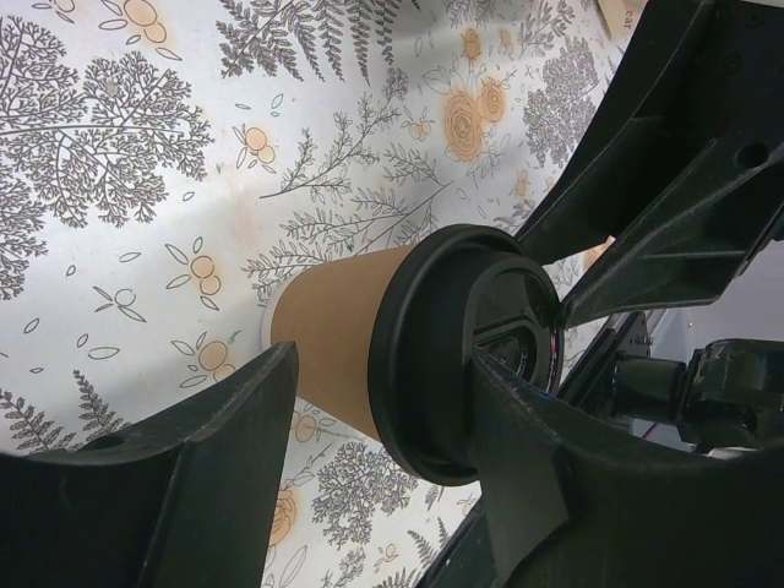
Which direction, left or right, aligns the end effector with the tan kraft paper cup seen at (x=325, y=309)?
I'd say left.
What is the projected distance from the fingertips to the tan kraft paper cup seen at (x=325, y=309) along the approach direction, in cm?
Something like 2.5 cm.
